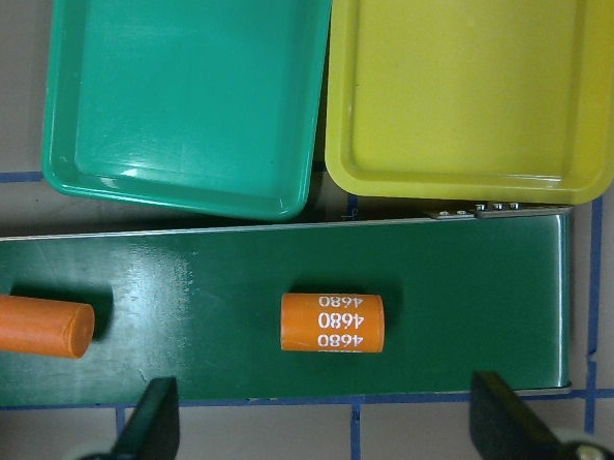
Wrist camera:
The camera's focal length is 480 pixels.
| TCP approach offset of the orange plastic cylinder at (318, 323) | 22 centimetres |
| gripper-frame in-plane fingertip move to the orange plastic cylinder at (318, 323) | right by 1 centimetre, then down by 6 centimetres |
